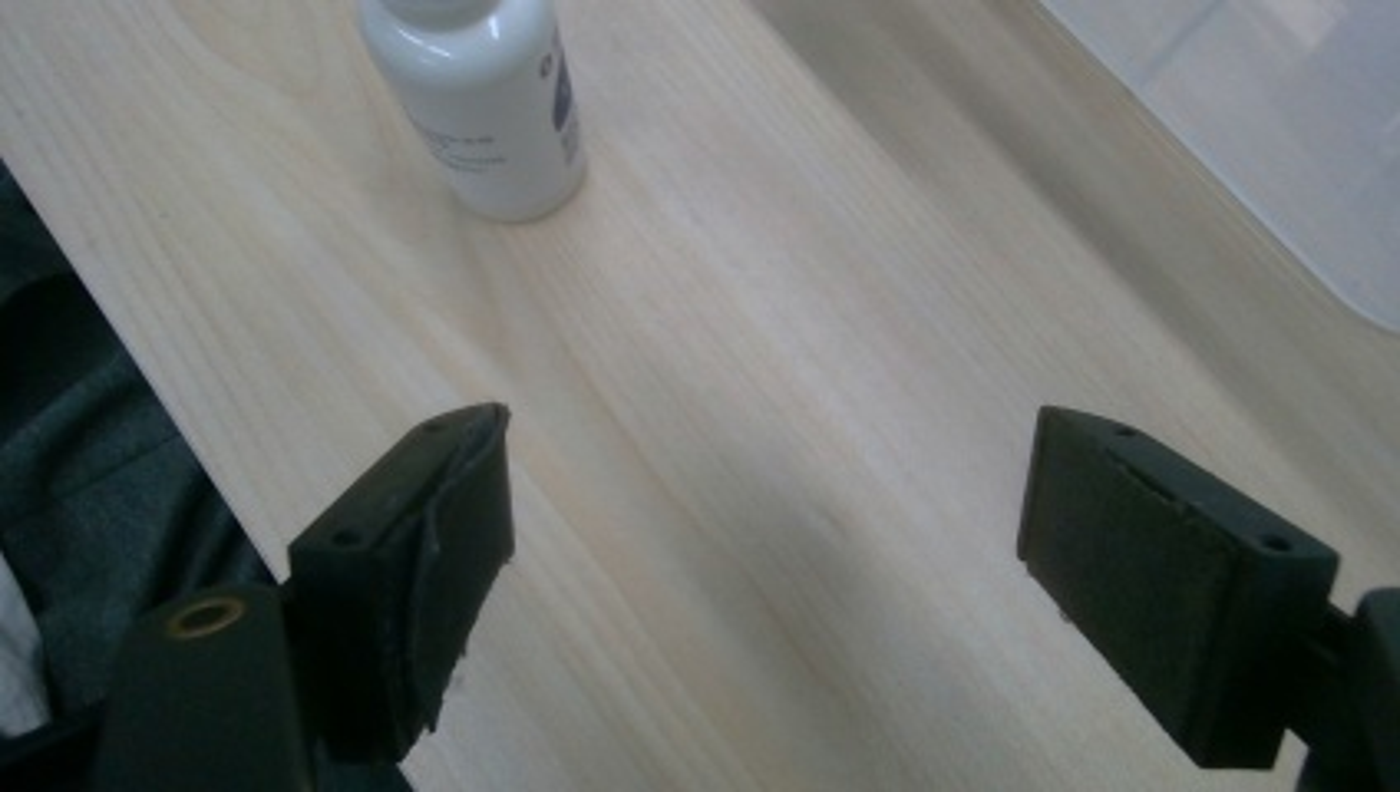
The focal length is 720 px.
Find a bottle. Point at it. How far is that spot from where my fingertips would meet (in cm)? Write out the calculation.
Where the fingertips would meet: pixel (755, 437), depth ≈ 11.2 cm
Bottle: pixel (480, 100), depth ≈ 11.9 cm
Forward = object depth - fingertip depth = 11.9 - 11.2 = 0.7 cm
Right of the fingertips ≈ -4.5 cm
Down from the fingertips ≈ -5.6 cm
Total distance = sqrt(forward^2 + right^2 + down^2) = sqrt(0.7^2 + (-4.5)^2 + (-5.6)^2) = 7.2 cm
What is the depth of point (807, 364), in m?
0.156
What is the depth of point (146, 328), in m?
0.153
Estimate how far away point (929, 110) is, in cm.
16.8
